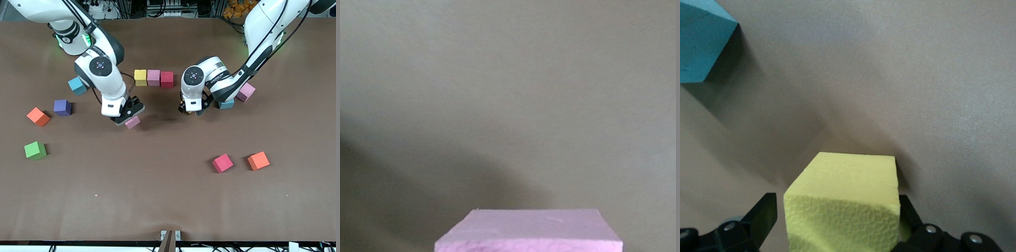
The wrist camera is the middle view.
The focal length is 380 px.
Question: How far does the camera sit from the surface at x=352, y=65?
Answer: The camera is 293 mm from the surface at x=352, y=65.

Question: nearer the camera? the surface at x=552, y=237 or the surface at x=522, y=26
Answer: The surface at x=552, y=237, by the look of it.

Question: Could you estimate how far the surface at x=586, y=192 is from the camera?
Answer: Roughly 262 mm from the viewpoint.

